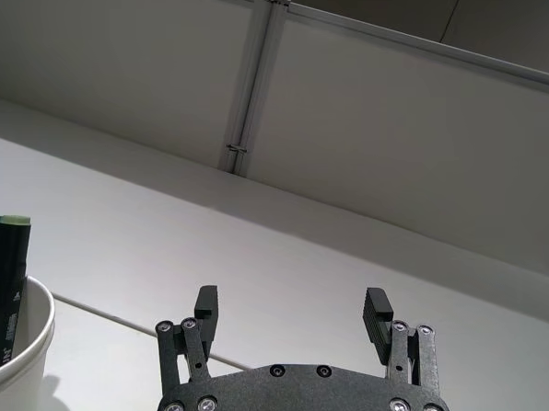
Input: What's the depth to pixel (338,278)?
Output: 569 millimetres
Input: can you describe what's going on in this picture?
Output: a dark robot gripper with two open fingers reaches in from the bottom over a plain white surface. at the left edge there's a white cup with a black marker-like object standing in it. pale panels joined by a metal strip run along the back.
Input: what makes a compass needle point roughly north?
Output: it lines up with the earth's magnetic field.
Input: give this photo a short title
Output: gripper at a white workspace
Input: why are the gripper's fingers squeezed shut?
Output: they aren't shut, the two fingers are spread wide apart with nothing between them.
